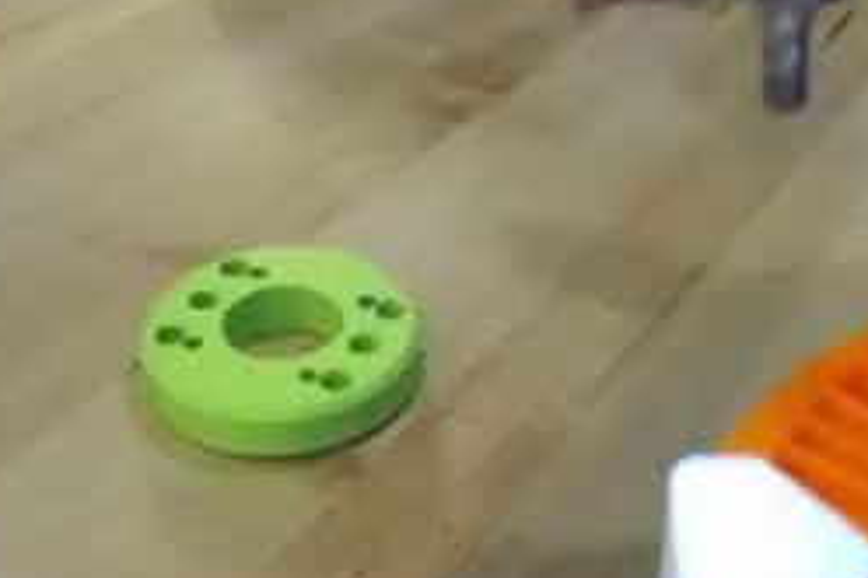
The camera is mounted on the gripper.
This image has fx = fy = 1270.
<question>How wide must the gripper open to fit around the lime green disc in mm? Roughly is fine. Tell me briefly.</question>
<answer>About 85 mm.</answer>
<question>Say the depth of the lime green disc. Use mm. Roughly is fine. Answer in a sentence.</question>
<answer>The lime green disc sits about 434 mm away.</answer>
